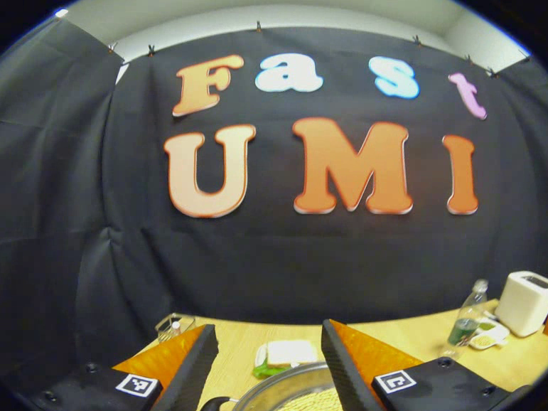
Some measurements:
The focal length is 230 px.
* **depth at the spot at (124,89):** 0.745 m.
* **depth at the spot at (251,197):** 0.653 m.
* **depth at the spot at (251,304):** 0.653 m.
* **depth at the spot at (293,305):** 0.627 m.
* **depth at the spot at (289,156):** 0.636 m.
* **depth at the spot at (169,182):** 0.694 m.
